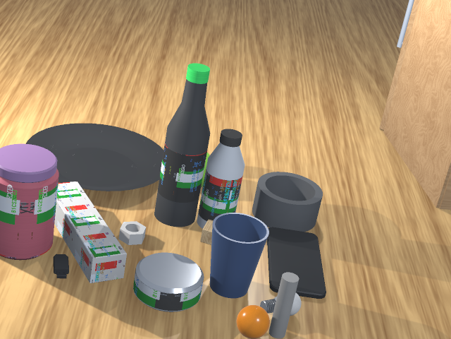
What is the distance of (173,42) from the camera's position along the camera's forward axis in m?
1.916

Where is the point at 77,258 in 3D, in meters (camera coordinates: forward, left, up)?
(1.114, 0.190, -0.113)

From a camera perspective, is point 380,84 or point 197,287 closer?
point 197,287

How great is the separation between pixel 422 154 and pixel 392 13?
1.030 meters

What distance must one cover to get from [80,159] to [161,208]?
19.5cm

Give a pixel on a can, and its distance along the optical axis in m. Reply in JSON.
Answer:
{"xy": [168, 282], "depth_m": 1.050}

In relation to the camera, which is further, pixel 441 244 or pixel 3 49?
pixel 3 49

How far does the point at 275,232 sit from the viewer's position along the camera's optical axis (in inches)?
49.22

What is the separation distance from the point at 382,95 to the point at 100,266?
0.947 m

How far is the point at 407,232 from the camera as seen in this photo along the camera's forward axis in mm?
1331

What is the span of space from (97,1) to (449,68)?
0.973 meters

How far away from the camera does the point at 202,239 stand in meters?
1.205

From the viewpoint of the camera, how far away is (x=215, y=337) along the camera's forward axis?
1.029 m

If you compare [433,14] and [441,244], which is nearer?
[441,244]

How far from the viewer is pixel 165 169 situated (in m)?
1.203

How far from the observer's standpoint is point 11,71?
162.2 cm

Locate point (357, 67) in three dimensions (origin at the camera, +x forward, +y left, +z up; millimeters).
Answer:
(1973, -300, 231)

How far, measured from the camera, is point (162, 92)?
65.20 inches

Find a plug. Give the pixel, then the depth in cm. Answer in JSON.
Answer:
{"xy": [60, 265], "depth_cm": 108.8}
